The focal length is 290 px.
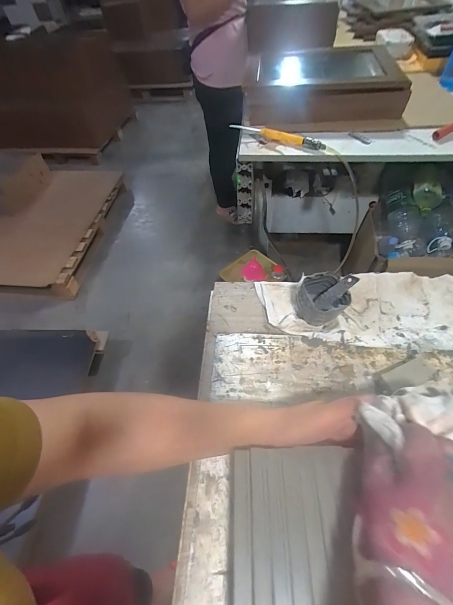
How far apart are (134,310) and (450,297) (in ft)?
5.40

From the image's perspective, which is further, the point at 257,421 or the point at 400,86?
the point at 400,86

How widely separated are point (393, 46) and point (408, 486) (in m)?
1.55

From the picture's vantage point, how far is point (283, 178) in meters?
1.22

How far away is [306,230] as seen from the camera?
146.7cm

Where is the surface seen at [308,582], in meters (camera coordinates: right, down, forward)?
(0.068, 0.231, 0.237)

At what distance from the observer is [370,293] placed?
1.574ft

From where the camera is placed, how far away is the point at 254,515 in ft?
0.89

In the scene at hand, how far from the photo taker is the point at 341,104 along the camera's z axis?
0.89 metres

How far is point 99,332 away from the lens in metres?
1.51

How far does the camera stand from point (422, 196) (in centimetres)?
103.3

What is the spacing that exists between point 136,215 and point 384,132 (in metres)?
2.13

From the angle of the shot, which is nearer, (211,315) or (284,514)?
(284,514)

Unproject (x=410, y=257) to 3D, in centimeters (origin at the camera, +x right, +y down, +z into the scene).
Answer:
(72.1, -17.7, 112.7)

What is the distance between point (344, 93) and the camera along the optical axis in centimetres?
85.7

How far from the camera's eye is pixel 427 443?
0.23 meters

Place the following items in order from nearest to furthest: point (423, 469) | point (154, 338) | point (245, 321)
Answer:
1. point (423, 469)
2. point (245, 321)
3. point (154, 338)

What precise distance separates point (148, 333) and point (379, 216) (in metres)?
1.32

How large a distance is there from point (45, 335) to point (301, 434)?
162.3 centimetres

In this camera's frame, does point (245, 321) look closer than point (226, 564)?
No

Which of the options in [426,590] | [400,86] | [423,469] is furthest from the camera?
[400,86]

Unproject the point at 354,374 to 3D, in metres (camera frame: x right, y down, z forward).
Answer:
(0.180, 0.101, 0.402)

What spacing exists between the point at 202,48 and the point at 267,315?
138.6 cm
